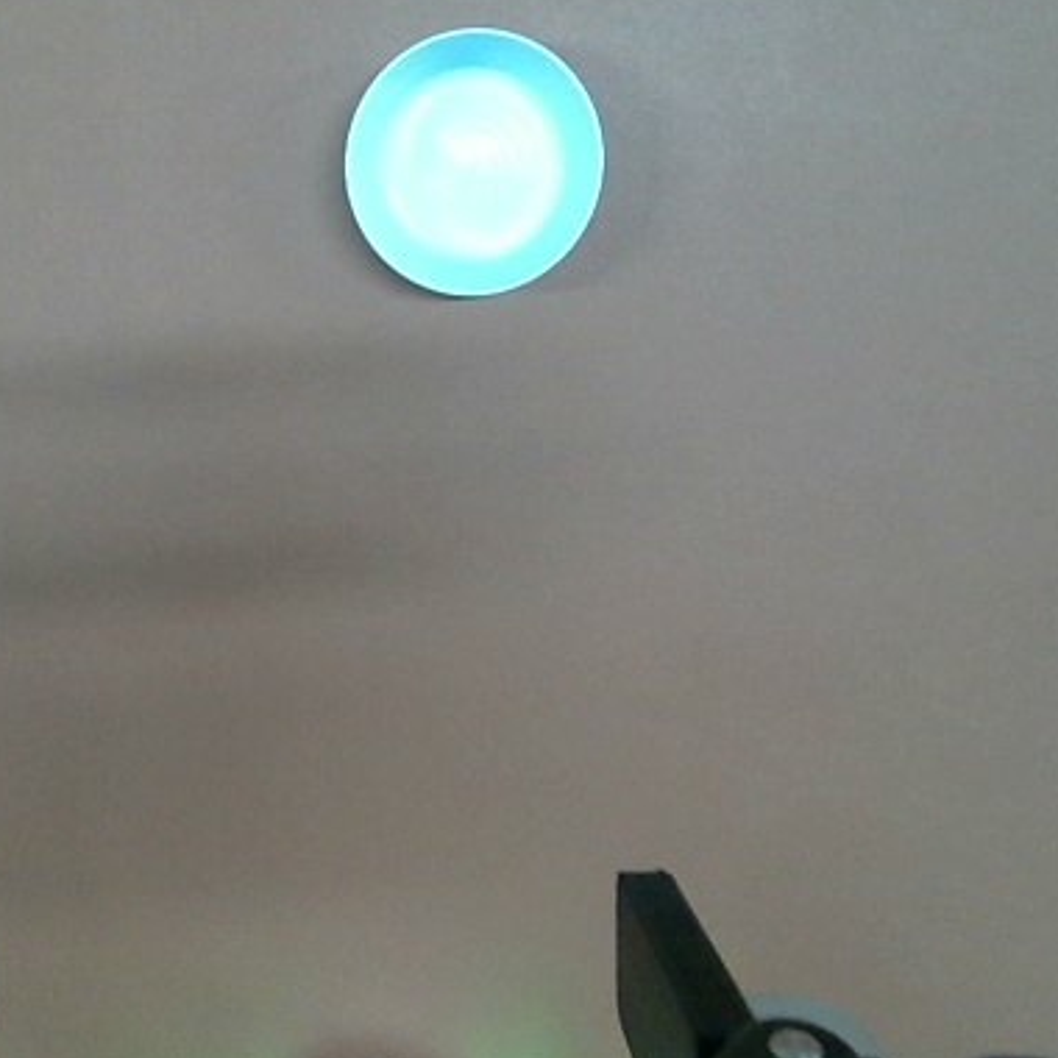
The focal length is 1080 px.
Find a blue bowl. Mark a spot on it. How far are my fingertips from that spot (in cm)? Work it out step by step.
Where the fingertips would meet: pixel (300, 892), depth ≈ 16.4 cm
Blue bowl: pixel (471, 146), depth ≈ 53.5 cm
Forward = object depth − fingertip depth = 53.5 − 16.4 = 37.1 cm
Right of the fingertips ≈ 6.1 cm
Down from the fingertips ≈ -23.6 cm
Total distance = √(forward² + right² + down²) = √(37.1² + 6.1² + (-23.6)²) = 44.4 cm
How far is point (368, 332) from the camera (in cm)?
56.6
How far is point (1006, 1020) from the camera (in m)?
0.655
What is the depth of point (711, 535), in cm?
58.4
